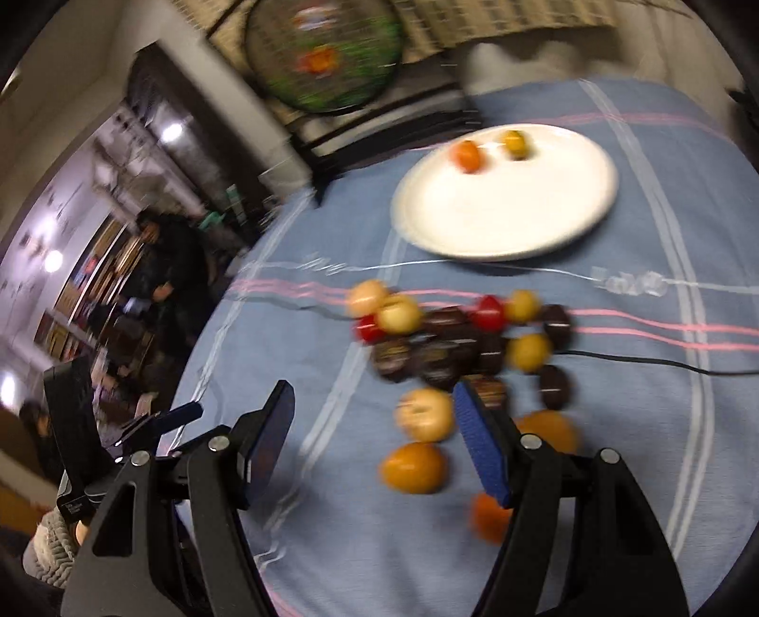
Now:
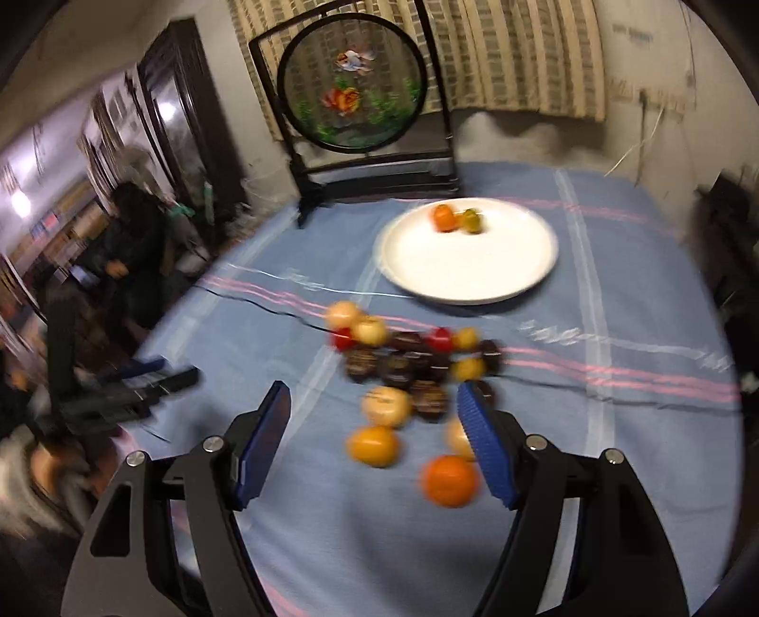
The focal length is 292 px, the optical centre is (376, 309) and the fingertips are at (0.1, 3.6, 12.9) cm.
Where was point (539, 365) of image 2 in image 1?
[620, 331]
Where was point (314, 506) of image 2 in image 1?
[347, 541]
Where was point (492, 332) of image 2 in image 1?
[553, 292]
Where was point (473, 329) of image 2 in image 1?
[529, 292]
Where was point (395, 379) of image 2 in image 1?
[435, 377]
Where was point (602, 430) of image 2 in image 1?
[700, 416]
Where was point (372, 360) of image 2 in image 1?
[405, 353]
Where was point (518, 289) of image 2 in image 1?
[578, 227]
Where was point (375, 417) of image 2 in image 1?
[410, 431]
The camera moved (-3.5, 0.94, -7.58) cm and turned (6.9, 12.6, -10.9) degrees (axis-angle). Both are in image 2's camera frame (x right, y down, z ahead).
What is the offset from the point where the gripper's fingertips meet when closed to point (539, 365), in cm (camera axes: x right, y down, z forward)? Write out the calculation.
In image 1: (620, 331)
Lens distortion: too large to triangulate
Estimated depth ≈ 26.2 cm
Right of the camera ≈ 16.8 cm
Down from the camera ≈ 5.7 cm
From the fingertips = (right, down, depth) − fingertips = (16.8, 5.7, 26.2) − (0.1, 3.6, 12.9) = (16.7, 2.1, 13.3) cm
Between the fingers? no
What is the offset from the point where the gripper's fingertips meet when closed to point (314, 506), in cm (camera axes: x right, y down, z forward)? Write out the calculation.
In image 1: (347, 541)
Lens distortion: too large to triangulate
Estimated depth ≈ 21.5 cm
Right of the camera ≈ -5.6 cm
Down from the camera ≈ 17.7 cm
From the fingertips = (right, down, depth) − fingertips = (-5.6, 17.7, 21.5) − (0.1, 3.6, 12.9) = (-5.7, 14.1, 8.6) cm
Between the fingers? no
